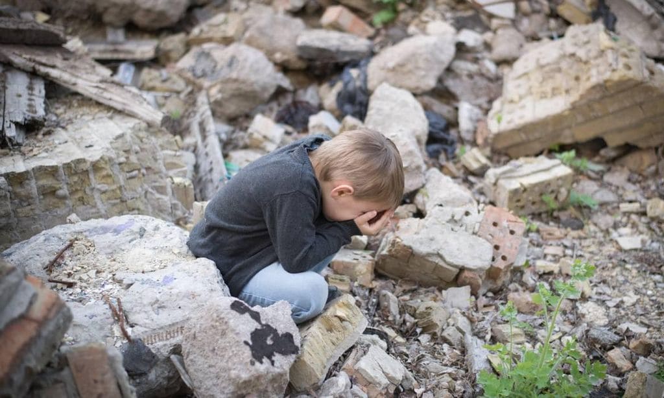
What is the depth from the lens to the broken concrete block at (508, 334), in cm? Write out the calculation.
Opposite edges: (491, 333), (525, 334)
True span parallel to the image plane: about 20.6 cm
Span in pixels = sqrt((525 - 491)^2 + (334 - 333)^2) = 34 px
Focal length: about 500 px
Distance = focal length * true span / span in pixels = 500 * 20.6 / 34 = 302.9 cm
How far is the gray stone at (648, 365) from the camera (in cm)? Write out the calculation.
Opposite edges: (635, 362), (658, 368)
True span parallel to the image plane: about 13.5 cm
Span in pixels = sqrt((658 - 635)^2 + (368 - 362)^2) = 24 px
Distance = focal length * true span / span in pixels = 500 * 13.5 / 24 = 281.2 cm
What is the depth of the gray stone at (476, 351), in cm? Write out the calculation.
Opposite edges: (469, 334), (475, 374)
True span parallel to the image plane: about 22.8 cm
Span in pixels = sqrt((475 - 469)^2 + (374 - 334)^2) = 40 px
Distance = focal length * true span / span in pixels = 500 * 22.8 / 40 = 285.0 cm
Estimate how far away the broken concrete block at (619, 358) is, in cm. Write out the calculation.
Opposite edges: (613, 348), (626, 372)
True span parallel to the image plane: about 16.1 cm
Span in pixels = sqrt((626 - 613)^2 + (372 - 348)^2) = 27 px
Distance = focal length * true span / span in pixels = 500 * 16.1 / 27 = 298.1 cm
